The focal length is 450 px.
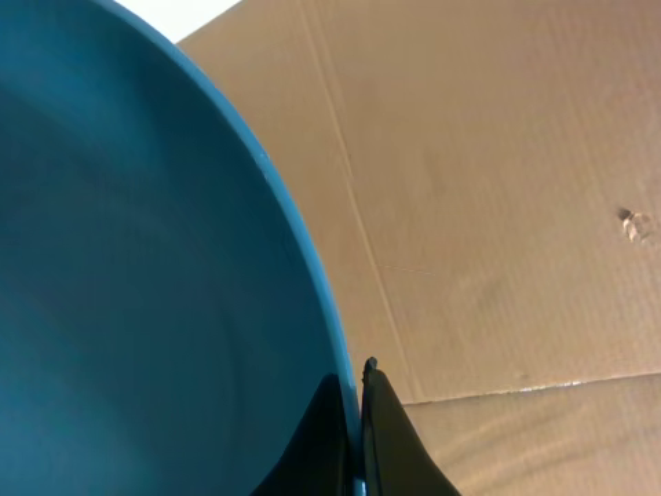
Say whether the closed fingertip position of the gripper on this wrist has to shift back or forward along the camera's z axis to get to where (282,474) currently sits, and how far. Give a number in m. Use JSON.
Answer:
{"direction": "back", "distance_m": 0.038}

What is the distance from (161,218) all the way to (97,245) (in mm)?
25

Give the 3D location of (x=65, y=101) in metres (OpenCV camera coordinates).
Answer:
(-0.076, -0.042, 0.129)

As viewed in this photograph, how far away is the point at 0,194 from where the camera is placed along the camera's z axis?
144 mm

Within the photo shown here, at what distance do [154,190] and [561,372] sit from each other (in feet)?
1.089

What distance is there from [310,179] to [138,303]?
0.936 ft

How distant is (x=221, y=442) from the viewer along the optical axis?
13.5 cm

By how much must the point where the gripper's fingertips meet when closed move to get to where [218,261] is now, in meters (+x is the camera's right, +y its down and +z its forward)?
(-0.034, -0.031, 0.034)

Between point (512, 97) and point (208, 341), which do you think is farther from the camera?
point (512, 97)

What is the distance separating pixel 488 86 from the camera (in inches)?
12.99

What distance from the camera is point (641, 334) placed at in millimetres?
313

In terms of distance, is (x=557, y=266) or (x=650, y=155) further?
(x=557, y=266)

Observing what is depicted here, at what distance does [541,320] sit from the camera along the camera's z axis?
0.341m

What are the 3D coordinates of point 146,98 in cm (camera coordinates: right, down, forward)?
(-4.9, -4.0, 11.9)

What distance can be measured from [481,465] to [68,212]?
1.245 ft

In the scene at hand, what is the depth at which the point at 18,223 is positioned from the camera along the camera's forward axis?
0.145 meters

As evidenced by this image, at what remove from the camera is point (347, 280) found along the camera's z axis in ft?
1.342

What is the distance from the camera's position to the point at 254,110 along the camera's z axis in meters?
0.428

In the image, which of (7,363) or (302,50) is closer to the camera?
(7,363)

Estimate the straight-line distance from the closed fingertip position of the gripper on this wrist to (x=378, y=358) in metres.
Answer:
0.324

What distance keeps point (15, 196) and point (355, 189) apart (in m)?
0.278

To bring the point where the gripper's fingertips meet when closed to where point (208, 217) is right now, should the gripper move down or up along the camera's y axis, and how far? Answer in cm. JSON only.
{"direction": "up", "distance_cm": 4.3}

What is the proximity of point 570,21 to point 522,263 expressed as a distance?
0.174 meters

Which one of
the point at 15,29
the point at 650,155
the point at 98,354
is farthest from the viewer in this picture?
the point at 650,155

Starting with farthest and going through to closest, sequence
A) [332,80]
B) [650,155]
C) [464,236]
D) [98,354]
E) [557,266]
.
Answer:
[332,80]
[464,236]
[557,266]
[650,155]
[98,354]

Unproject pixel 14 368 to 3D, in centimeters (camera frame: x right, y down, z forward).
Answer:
(-10.4, 4.0, 14.9)

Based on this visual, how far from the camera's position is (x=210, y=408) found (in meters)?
0.135
